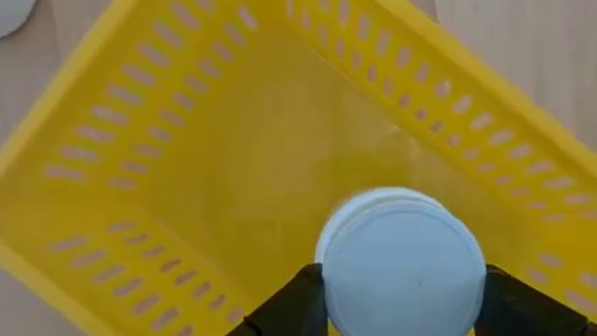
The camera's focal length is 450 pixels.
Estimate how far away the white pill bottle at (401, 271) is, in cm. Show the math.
True span ~ 3.2 cm
Edges: (340, 332), (456, 217)
Apparent span = sqrt((456 - 340)**2 + (332 - 217)**2) = 163 px
Distance from the camera = focal length * true span / apparent span = 450 * 3.2 / 163 = 8.8 cm
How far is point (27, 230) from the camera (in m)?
0.113
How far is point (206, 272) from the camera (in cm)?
15.4
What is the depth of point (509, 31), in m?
0.153
